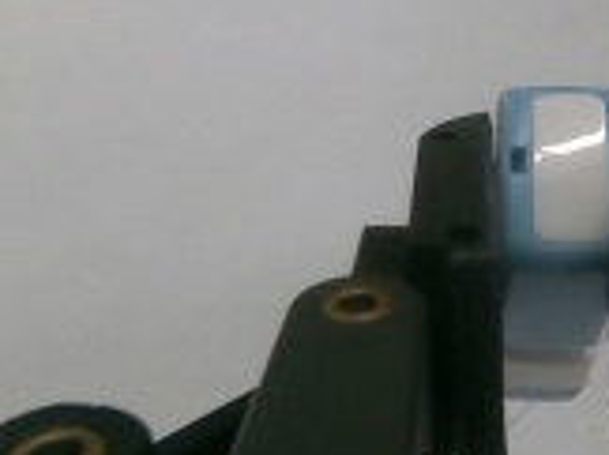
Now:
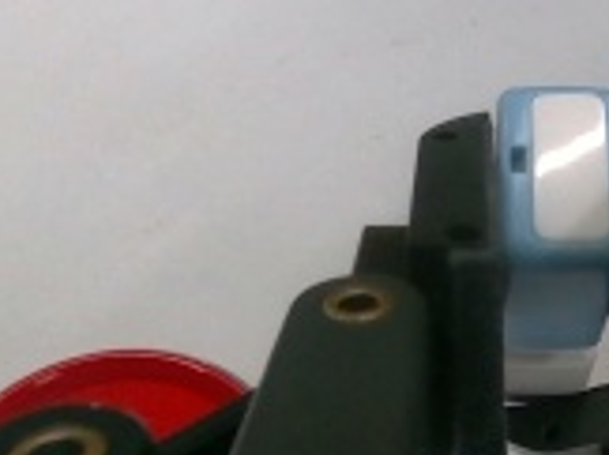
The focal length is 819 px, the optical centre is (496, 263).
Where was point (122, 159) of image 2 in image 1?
[573, 38]
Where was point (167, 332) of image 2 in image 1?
out of view
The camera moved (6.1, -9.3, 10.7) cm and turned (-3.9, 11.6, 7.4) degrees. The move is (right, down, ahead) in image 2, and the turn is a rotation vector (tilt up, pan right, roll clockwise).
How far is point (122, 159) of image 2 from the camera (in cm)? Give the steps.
Same point in image 1: (573, 38)
Lens distortion: small
With the camera's turn undone = (573, 38) rotated by (3.9, -11.6, -7.4) degrees = (373, -22)
Parallax in x = 373 - 122 = 251 px
Pixels from centre = 373 - 496 = -123 px
Depth = (focal length * move right - pixels from centre * move ahead) / parallax = (819 * 6.1 - (-123) * 10.7) / 251 = (4995.9 - (-1316.1)) / 251 = 6312 / 251 = 25.1 cm
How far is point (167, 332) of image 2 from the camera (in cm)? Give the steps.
Same point in image 1: out of view, so can't triangulate
Estimated depth: about 22.0 cm
